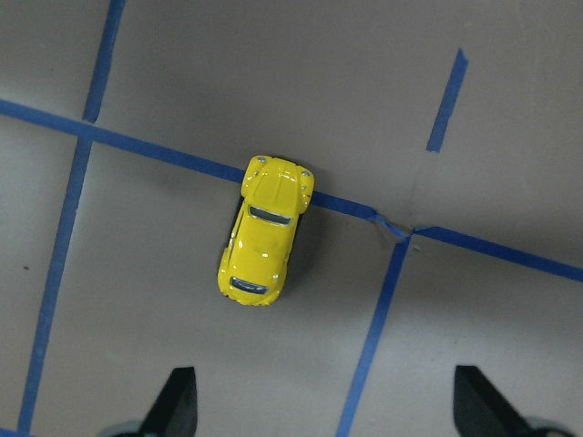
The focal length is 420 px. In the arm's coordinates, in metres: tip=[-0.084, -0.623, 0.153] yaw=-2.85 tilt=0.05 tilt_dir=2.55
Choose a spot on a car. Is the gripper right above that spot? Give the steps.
Car: at (278, 186)
Spot straight below the gripper: (304, 266)
Gap right in the image: about -0.019 m
Gap up in the image: about 0.062 m
Image right, in the arm's axes = (cos(yaw), sin(yaw)) = (cos(-2.85), sin(-2.85)) = (-0.958, -0.287)
Image up, in the arm's axes = (-sin(yaw), cos(yaw)) = (0.287, -0.958)
Move = gap right * image right + gap up * image up = -0.019 * (-0.958, -0.287) + 0.062 * (0.287, -0.958) = (0.036, -0.054) m
Target = tip + move = (-0.084, -0.623) + (0.036, -0.054) = (-0.048, -0.677) m
Length of the move = sqrt(0.036^2 + (-0.054)^2) = 0.065 m
Lined up (within 0.02 m)? 0.065 >= 0.02, so no
